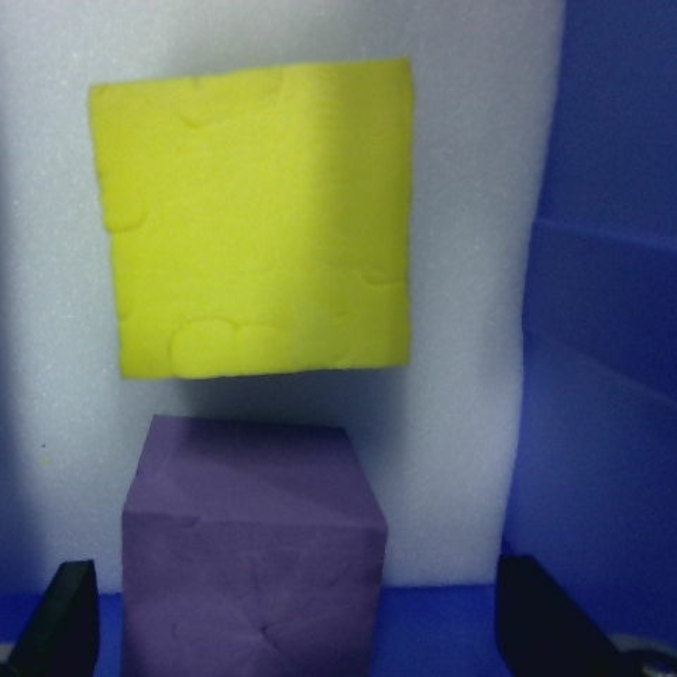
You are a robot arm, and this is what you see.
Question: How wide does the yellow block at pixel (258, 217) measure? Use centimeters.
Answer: Best guess: 5.9 cm.

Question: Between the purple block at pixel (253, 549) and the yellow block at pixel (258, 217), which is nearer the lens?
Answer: That would be the yellow block.

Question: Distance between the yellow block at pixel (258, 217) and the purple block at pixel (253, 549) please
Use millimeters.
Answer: Roughly 74 mm.

